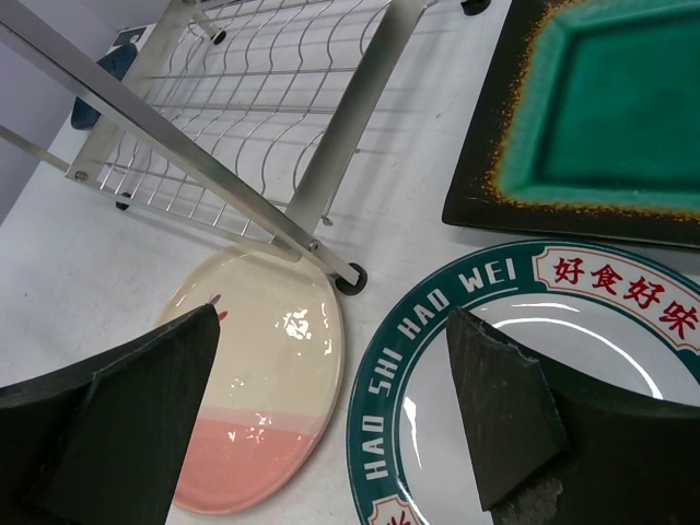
If the camera rolled a full turn around its lens axis, which side of the image would the white teal-rimmed plate at pixel (606, 311) be on, right or left? Answer: right
Suppose the image is cut down the middle and the two halves trade places. Would the part of the white teal-rimmed plate at pixel (606, 311) then sit in the right-hand half? Answer: no
